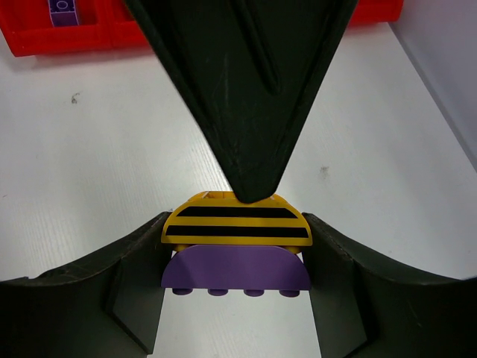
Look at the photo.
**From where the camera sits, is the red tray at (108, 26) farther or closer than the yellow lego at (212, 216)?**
farther

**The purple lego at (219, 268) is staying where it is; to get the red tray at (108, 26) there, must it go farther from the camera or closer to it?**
closer

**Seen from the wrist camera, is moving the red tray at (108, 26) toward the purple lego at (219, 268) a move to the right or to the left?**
right

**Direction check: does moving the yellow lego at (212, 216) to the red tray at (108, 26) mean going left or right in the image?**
left

